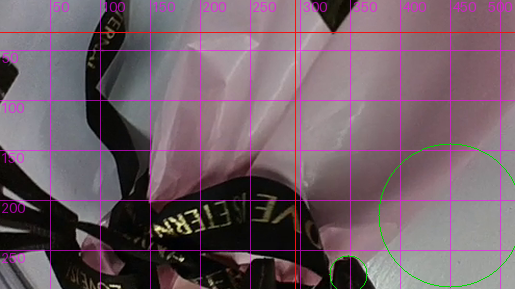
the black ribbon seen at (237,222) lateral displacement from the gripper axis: 25mm left
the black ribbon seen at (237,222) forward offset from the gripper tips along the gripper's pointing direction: 26mm
